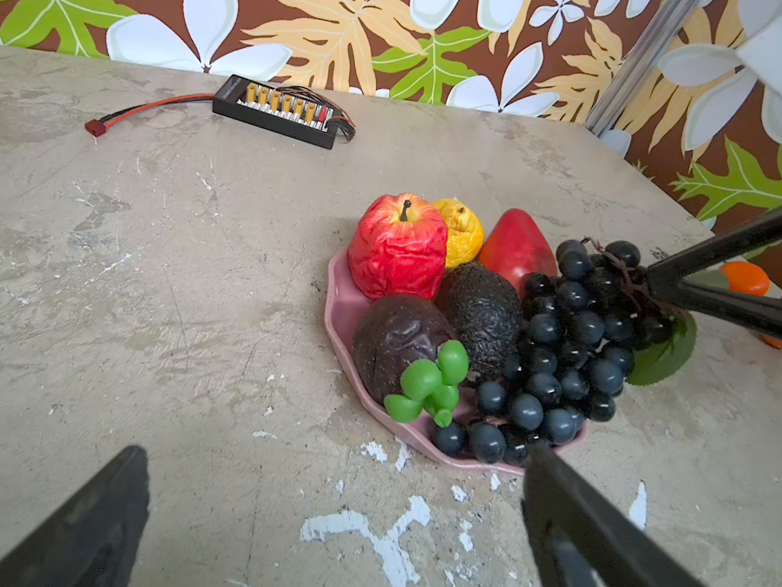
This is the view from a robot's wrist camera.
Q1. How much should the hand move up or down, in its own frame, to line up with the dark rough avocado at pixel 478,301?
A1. down by 6.0 centimetres

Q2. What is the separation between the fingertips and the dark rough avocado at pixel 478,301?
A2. 18.5 centimetres

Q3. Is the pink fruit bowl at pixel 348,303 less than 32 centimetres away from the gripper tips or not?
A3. yes

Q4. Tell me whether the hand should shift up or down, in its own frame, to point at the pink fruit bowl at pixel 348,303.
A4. down

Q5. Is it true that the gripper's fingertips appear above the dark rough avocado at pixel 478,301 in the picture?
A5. no

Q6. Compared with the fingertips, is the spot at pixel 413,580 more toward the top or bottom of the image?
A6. bottom

